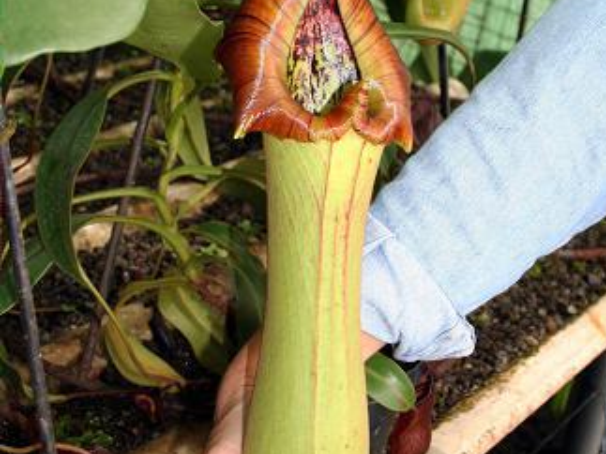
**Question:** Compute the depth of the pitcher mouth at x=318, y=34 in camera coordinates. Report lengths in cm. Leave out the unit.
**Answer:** 100.2

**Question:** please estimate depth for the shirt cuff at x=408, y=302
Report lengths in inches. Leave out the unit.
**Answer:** 44.8

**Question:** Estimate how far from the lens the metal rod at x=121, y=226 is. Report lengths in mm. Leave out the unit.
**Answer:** 1309

